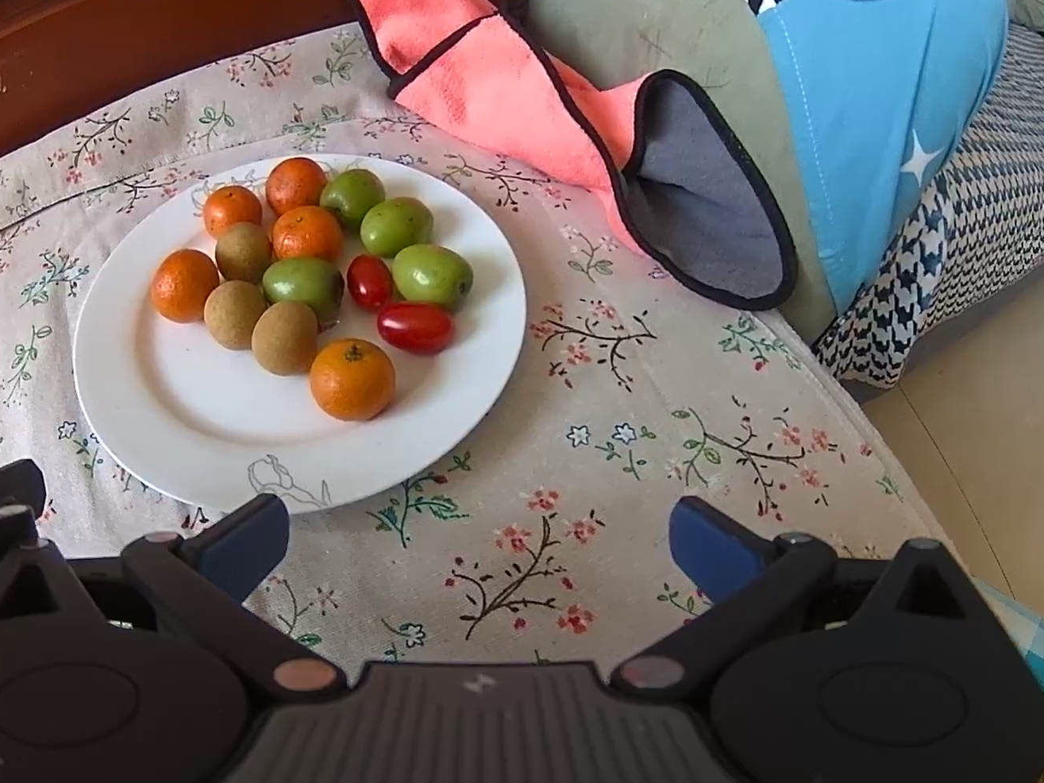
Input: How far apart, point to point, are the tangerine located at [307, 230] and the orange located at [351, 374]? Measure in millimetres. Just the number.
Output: 81
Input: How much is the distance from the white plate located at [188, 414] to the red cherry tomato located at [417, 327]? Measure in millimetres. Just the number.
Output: 100
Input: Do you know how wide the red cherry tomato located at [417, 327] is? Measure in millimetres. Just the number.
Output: 20
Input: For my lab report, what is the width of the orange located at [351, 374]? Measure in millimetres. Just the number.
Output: 31
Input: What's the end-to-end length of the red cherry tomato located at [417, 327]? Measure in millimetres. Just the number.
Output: 31
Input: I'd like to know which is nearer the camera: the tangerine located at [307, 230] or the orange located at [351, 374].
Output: orange
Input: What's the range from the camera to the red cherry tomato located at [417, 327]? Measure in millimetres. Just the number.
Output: 234
